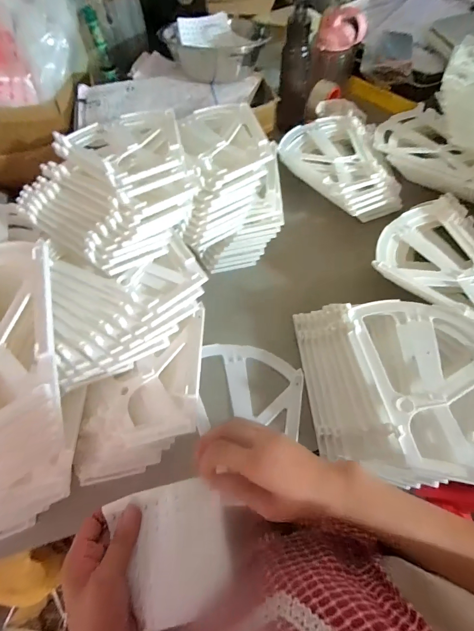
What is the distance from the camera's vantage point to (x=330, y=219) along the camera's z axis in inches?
28.44

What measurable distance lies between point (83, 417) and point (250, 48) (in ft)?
2.684

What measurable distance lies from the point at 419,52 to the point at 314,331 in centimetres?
85.8

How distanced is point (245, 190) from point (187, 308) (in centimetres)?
22.9

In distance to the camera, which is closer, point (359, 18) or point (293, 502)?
point (293, 502)

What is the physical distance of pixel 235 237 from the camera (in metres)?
0.617

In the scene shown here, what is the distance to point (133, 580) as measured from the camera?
31.0 cm

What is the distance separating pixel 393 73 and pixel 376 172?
0.356 metres

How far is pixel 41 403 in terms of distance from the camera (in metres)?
0.329

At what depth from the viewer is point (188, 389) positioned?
440mm

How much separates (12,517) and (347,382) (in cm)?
51.1

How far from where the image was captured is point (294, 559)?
0.951 feet

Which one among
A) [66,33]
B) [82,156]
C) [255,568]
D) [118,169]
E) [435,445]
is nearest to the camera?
[255,568]

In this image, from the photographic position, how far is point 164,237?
49.9 cm

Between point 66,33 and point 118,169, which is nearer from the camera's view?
point 118,169

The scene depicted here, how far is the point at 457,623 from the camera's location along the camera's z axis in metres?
0.266

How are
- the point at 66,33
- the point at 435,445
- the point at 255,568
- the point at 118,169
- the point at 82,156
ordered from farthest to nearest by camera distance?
the point at 66,33 > the point at 82,156 > the point at 118,169 > the point at 435,445 > the point at 255,568

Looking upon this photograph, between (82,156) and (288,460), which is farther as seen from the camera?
(82,156)

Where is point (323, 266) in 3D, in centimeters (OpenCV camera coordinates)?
(20.8, -11.7, 77.6)

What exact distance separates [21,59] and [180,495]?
0.819 meters

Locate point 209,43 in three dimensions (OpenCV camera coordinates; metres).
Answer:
(-0.068, -0.661, 0.785)

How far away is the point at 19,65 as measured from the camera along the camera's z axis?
24.33 inches

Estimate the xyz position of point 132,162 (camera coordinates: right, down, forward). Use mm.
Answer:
(-169, -248, 520)
